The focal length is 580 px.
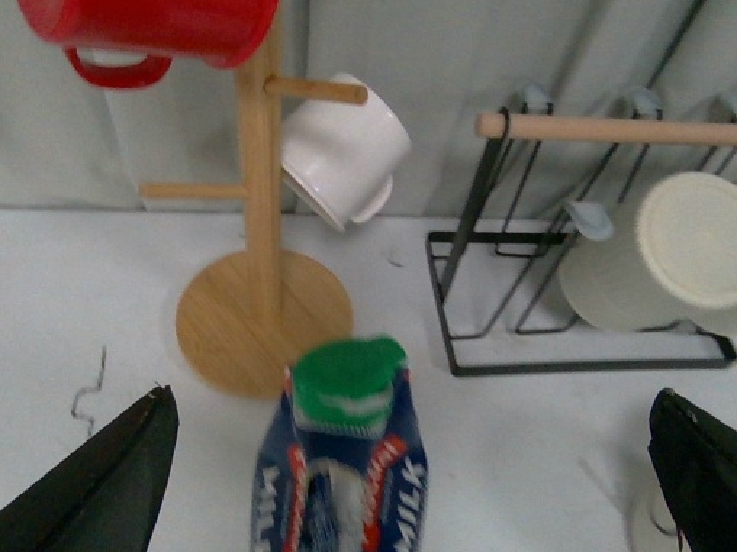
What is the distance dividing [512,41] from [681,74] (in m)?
0.124

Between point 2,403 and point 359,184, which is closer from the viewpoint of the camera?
point 359,184

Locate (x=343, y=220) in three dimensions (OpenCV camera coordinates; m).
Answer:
(-0.015, -0.032, 0.334)

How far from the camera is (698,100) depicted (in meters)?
0.400

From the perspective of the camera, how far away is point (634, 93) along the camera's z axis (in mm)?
393

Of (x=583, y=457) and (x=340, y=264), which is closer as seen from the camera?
(x=583, y=457)

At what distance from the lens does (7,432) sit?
35.2cm

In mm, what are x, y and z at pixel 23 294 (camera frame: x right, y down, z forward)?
(-251, 14, 412)

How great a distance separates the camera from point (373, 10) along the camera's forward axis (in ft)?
1.032

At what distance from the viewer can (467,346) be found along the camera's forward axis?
429 mm

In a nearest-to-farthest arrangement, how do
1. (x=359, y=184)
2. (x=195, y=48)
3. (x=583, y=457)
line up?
1. (x=195, y=48)
2. (x=359, y=184)
3. (x=583, y=457)

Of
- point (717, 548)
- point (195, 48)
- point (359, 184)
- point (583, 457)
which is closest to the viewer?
point (717, 548)

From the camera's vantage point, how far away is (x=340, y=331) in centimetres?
41.3

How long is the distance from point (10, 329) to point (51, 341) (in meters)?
0.031

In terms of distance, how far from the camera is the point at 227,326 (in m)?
0.402

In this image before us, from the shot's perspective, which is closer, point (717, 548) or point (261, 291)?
point (717, 548)

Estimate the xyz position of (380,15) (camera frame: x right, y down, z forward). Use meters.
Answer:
(0.007, -0.144, 0.318)

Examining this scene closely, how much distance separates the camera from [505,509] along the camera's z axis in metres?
0.365

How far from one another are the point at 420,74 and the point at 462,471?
0.831 ft

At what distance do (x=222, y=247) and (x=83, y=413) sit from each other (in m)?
0.162

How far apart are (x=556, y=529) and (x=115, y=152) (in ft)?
1.263

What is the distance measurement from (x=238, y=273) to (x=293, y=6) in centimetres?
19.6

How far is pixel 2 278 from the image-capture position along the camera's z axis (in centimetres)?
41.8
